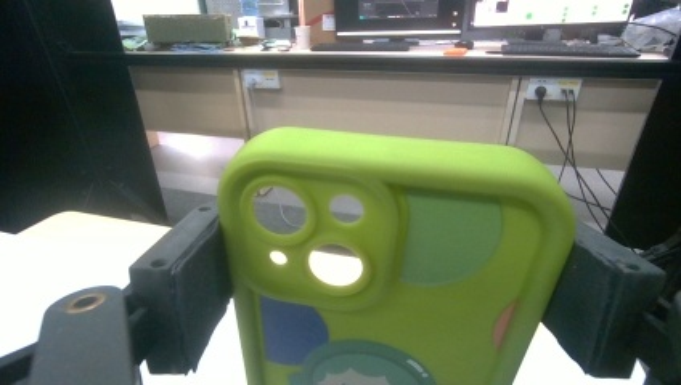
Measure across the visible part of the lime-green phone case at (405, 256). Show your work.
True size: about 7.6 cm
Endpoints: (228, 256), (564, 256)
Size in the image = 564 - 228 = 336 px
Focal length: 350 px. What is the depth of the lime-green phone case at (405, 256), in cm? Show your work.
Distance from the camera = focal length * true size / size in the image = 350 * 7.6 / 336 = 7.9 cm
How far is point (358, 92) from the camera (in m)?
1.518
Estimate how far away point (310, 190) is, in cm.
7.7
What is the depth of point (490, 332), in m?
0.083
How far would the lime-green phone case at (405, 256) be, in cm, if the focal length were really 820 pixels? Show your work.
Distance from the camera = focal length * true size / size in the image = 820 * 7.6 / 336 = 18.5 cm
